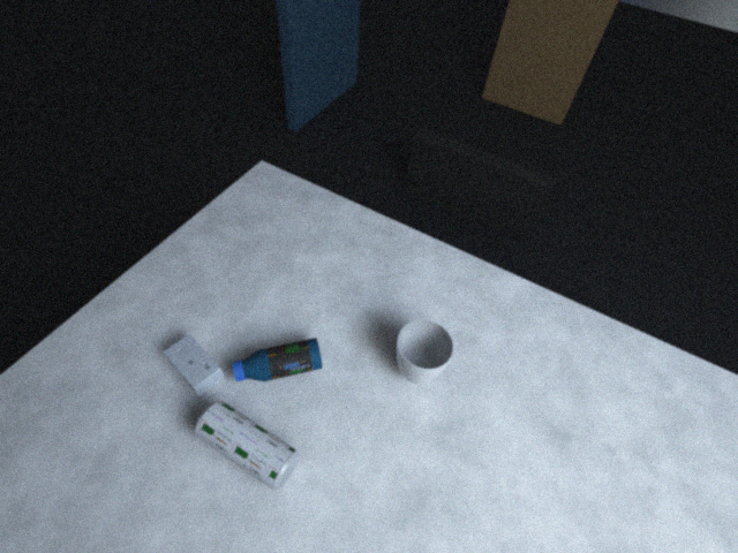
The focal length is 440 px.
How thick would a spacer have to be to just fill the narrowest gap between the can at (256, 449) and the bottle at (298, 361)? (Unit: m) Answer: 0.03
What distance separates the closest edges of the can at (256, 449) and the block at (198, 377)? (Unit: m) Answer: 0.04
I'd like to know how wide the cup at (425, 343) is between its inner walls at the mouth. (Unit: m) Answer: 0.08
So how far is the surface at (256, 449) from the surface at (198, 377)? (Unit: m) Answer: 0.15
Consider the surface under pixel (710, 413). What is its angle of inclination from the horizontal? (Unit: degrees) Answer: 0
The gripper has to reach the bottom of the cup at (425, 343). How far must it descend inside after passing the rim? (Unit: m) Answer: 0.07
